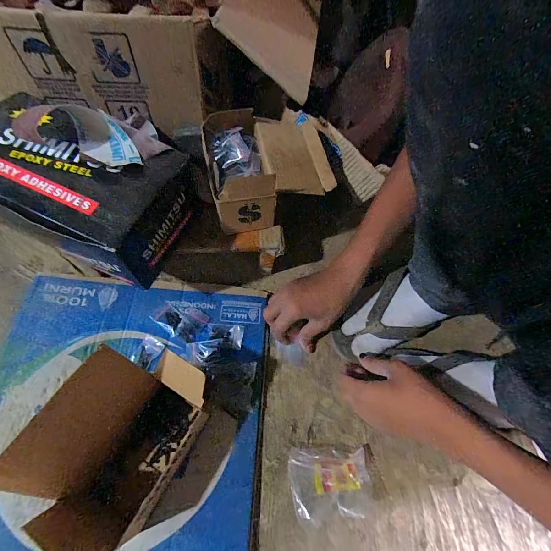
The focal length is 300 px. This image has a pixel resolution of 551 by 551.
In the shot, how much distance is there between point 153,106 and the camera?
389 millimetres

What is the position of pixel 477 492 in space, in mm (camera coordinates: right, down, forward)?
(246, 265, 377)

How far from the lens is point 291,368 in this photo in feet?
1.38

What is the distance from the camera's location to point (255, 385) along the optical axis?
40.5 cm

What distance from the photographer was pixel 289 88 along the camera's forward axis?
0.62m

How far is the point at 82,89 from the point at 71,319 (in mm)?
297

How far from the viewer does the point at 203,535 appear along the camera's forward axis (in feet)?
1.08

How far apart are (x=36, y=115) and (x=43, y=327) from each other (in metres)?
0.27

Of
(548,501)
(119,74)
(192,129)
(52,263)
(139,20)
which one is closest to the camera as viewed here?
(548,501)

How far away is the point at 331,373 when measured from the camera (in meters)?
0.42

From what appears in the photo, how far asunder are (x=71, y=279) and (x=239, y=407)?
304 mm

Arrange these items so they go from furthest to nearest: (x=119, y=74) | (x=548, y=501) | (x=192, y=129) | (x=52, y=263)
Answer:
(x=52, y=263) → (x=192, y=129) → (x=119, y=74) → (x=548, y=501)

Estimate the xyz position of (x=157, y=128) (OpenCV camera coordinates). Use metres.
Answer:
(-0.163, -0.202, 0.411)

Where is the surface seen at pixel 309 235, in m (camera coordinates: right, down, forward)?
(0.054, -0.064, 0.489)

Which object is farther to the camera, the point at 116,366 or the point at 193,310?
the point at 193,310

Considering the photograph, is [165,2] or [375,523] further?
[375,523]

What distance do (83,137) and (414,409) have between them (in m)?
0.45

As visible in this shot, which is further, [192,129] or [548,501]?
[192,129]

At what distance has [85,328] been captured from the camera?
1.355 ft

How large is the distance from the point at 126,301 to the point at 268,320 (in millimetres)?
208

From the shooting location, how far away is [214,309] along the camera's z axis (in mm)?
441

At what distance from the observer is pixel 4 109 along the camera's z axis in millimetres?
331

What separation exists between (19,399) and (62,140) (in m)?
0.31
